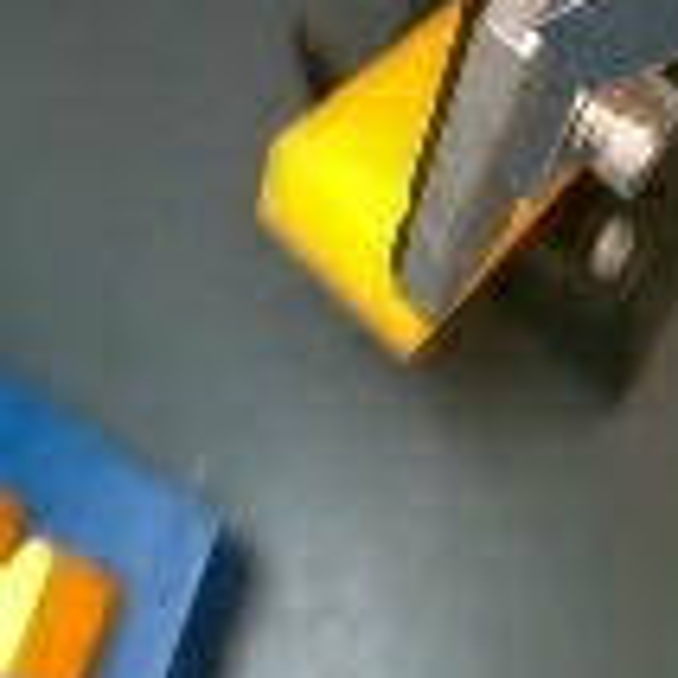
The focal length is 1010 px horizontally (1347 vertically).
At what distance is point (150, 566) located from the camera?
0.312 metres

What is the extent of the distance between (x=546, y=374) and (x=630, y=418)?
0.027m

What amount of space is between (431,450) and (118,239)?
0.444ft

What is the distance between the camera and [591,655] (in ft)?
1.111

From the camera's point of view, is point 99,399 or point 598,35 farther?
point 99,399

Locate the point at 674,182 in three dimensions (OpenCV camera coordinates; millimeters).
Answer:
(110, -40, 361)

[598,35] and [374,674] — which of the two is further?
[374,674]

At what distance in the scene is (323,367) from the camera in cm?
37.0

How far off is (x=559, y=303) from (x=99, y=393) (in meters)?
0.170

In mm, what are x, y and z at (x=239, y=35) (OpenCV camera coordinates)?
(-40, -93, 405)

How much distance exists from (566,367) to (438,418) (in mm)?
44

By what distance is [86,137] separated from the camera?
0.405 metres

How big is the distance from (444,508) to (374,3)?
0.491 feet

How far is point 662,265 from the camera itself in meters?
0.355

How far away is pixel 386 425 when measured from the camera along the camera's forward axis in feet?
1.192

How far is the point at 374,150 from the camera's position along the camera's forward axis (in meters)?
0.271

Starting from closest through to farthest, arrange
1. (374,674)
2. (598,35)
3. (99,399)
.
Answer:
(598,35), (374,674), (99,399)

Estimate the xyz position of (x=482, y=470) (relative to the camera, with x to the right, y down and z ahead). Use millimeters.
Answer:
(46, 32, 355)

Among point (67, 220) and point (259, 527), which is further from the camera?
point (67, 220)

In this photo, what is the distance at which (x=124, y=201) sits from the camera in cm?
39.6

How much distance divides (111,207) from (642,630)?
0.715ft

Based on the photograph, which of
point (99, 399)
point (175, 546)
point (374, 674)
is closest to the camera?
point (175, 546)

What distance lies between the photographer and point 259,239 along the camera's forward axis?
385 mm
